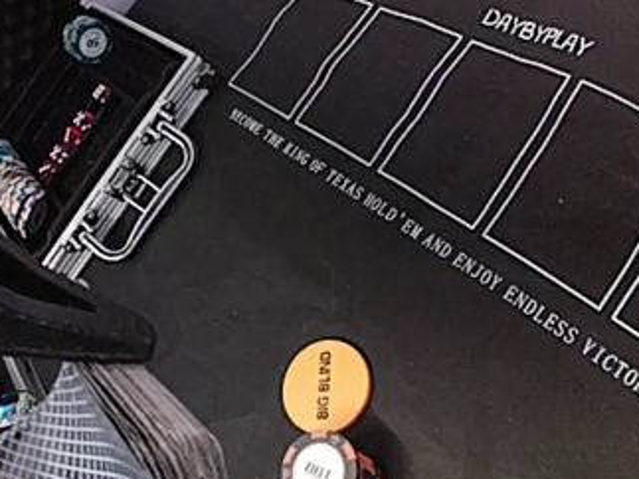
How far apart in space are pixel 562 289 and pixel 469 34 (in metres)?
0.163

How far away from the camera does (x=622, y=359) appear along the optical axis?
26.6 centimetres

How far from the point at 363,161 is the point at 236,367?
0.136m

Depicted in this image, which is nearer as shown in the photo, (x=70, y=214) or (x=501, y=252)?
(x=501, y=252)

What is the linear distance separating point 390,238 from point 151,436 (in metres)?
0.239

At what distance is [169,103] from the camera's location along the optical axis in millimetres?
453

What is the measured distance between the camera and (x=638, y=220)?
0.928ft

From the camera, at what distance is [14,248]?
0.504ft

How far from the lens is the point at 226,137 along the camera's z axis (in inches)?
17.61

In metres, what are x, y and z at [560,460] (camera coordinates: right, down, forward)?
(0.103, 0.093, 0.263)

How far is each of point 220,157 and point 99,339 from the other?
0.314 m

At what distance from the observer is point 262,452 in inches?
13.36

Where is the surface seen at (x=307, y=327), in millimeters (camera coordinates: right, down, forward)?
(-6, 47, 357)

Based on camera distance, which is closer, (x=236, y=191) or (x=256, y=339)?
(x=256, y=339)

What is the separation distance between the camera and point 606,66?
0.318 metres

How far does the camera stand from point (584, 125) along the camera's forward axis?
0.314 meters

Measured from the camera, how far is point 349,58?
0.415 metres

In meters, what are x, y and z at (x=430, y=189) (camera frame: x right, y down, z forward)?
(0.058, -0.026, 0.349)

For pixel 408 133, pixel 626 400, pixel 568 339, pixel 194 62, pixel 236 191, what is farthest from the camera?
pixel 194 62

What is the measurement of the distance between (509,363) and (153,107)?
29.1 cm

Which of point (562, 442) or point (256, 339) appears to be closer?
point (562, 442)

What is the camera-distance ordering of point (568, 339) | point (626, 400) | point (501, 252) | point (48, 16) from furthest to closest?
point (48, 16), point (501, 252), point (568, 339), point (626, 400)

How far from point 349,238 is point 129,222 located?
6.90 inches
